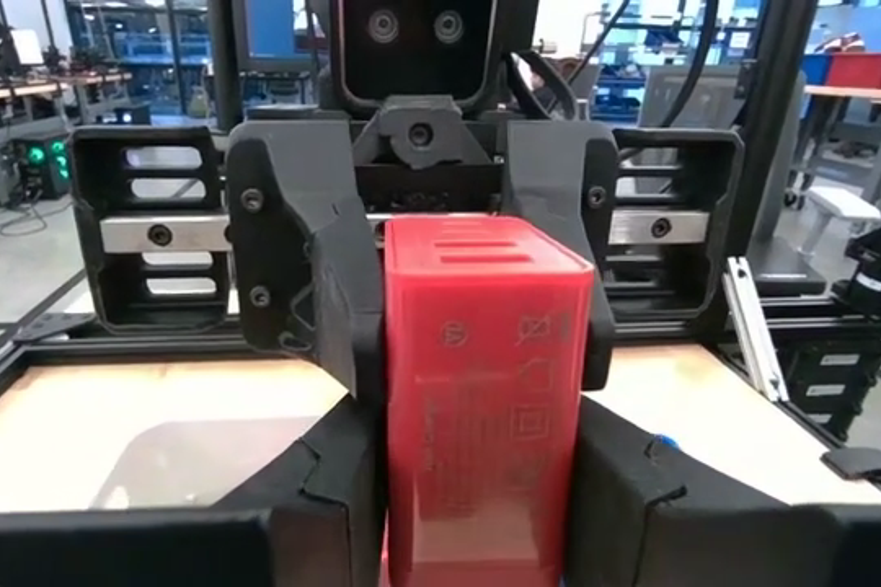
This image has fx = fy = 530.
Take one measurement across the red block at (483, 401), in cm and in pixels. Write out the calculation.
Real size ≈ 2.6 cm
Edges: (389, 401), (578, 401)
Size in the image = 578 - 389 = 189 px
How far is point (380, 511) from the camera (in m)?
0.087
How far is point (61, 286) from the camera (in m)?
2.655
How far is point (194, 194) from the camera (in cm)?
15.0
